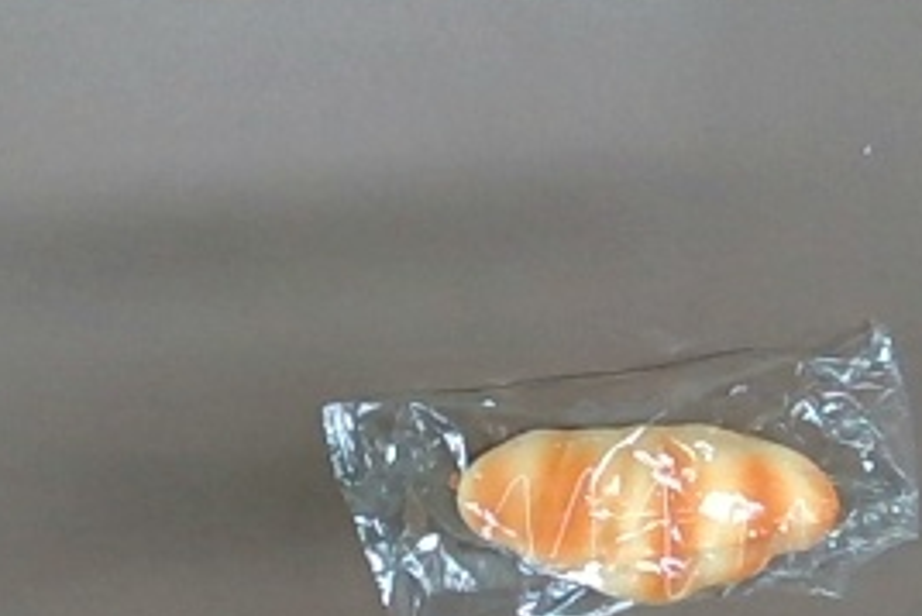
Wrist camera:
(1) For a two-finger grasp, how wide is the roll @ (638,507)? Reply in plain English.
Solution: Measured across, the roll @ (638,507) comes to 0.061 m.
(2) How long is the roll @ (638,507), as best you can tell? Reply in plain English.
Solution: End to end, the roll @ (638,507) spans about 0.130 m.
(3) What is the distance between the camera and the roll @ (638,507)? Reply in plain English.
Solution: The depth of the roll @ (638,507) is 0.447 m.
